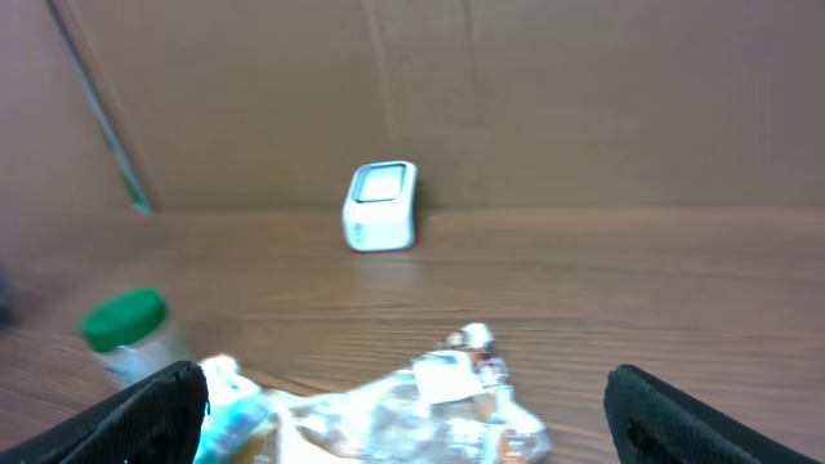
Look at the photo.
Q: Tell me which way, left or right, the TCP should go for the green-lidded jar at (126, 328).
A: I'd say left.
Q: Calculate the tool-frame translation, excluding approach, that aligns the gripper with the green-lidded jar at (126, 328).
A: It's 23.9 cm left and 14.9 cm down.
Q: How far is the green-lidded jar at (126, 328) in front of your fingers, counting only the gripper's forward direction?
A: Still 21.0 cm.
